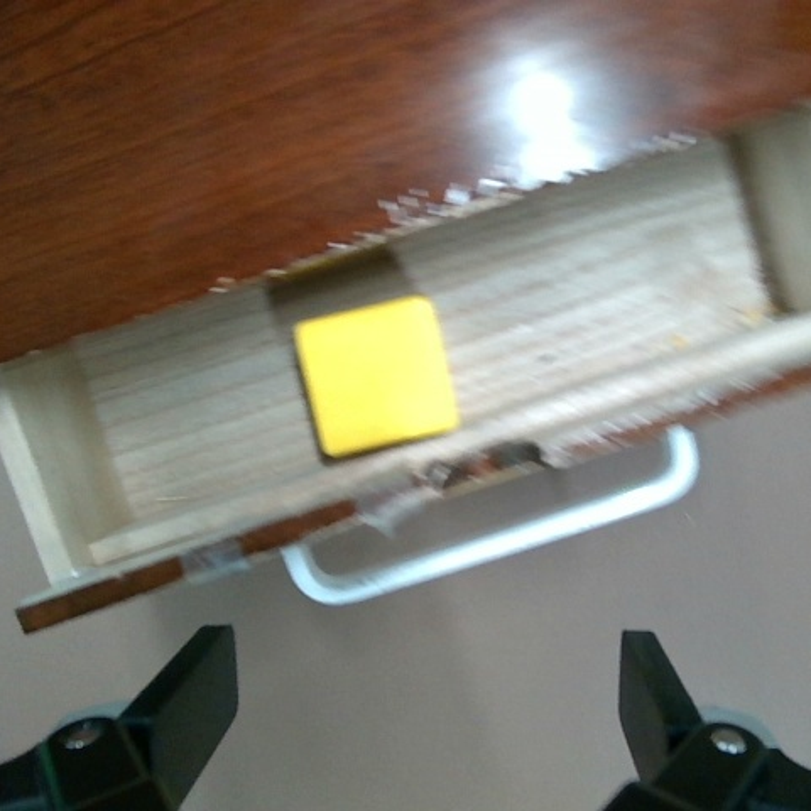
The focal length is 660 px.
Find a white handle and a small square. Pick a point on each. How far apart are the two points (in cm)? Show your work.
White handle: pixel (335, 590), depth ≈ 25.1 cm
Small square: pixel (374, 362), depth ≈ 23.4 cm
Offset across the image ≈ 8.8 cm
Depth offset = 25.1 − 23.4 = 1.7 cm
Total distance = √(offset across the image² + depth offset²) = √(8.8² + 1.7²) = 9.0 cm
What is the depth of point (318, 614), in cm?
41.4
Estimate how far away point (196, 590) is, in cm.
40.9
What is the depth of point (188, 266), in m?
0.194
